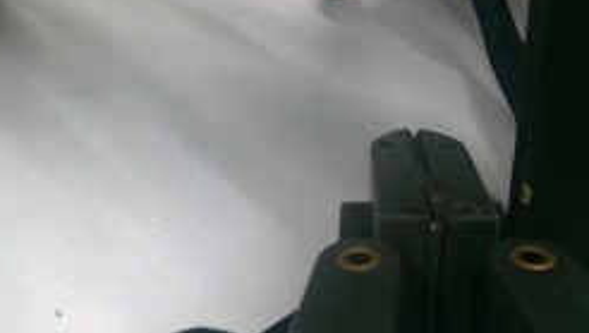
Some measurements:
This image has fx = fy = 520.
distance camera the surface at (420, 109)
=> 13.3 cm
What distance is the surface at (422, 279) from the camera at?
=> 7.1 cm
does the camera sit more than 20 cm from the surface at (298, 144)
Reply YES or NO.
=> NO
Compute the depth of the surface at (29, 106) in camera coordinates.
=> 15.0 cm
